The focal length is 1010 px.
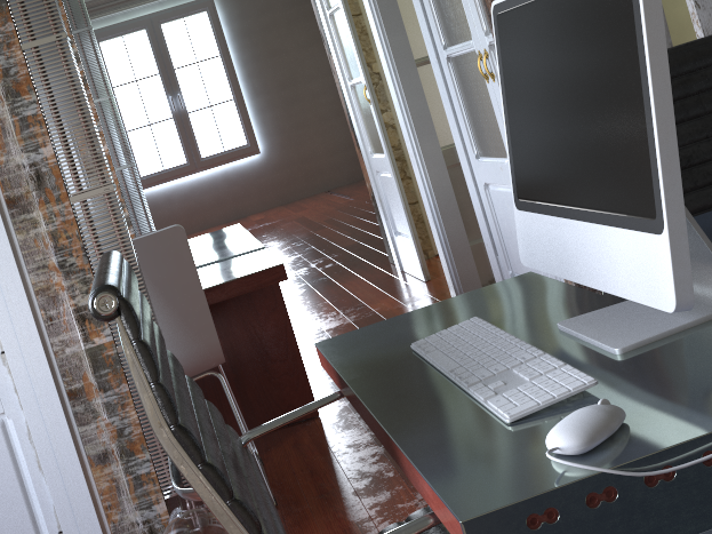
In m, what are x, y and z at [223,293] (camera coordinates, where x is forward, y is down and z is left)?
(3.34, 0.09, 0.44)

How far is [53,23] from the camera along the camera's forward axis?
7.91 ft

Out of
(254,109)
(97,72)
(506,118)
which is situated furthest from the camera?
(254,109)

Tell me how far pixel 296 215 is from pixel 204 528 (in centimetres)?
841

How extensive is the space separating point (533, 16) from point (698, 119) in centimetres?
109

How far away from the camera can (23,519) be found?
8.54 feet

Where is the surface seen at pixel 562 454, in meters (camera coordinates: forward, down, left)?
(1.08, 0.19, -0.21)

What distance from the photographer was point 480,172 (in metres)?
4.05

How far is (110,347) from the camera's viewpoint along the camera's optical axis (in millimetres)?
2562

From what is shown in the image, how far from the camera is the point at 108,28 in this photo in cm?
1157

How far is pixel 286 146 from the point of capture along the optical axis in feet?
40.3

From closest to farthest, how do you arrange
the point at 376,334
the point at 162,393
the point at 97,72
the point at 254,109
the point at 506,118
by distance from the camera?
1. the point at 162,393
2. the point at 506,118
3. the point at 376,334
4. the point at 97,72
5. the point at 254,109

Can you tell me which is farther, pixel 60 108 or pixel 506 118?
pixel 60 108

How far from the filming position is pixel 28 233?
8.15 feet

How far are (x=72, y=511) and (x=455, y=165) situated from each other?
2.96 metres

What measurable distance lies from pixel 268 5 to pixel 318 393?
8.72 m

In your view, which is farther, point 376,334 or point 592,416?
point 376,334

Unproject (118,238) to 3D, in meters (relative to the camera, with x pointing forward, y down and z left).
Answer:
(2.51, -0.07, 0.60)

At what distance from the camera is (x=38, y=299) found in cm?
251

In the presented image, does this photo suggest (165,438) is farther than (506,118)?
No

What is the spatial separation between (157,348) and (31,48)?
4.46 ft

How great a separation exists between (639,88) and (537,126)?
0.32 metres

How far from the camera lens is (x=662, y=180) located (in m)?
1.15
